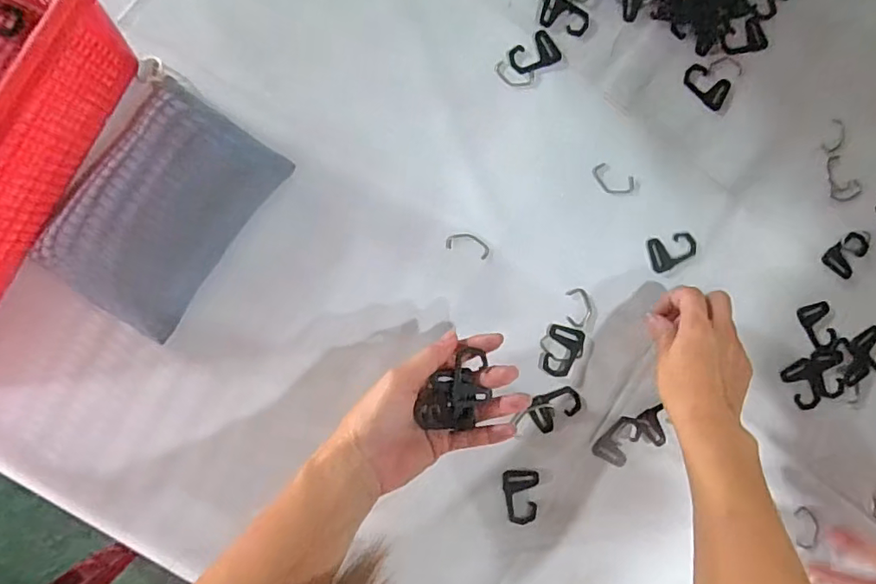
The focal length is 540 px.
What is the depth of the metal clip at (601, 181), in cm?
46.6
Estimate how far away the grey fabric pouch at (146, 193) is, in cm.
40.1
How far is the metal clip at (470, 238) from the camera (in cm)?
44.5
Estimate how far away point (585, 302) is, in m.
0.451
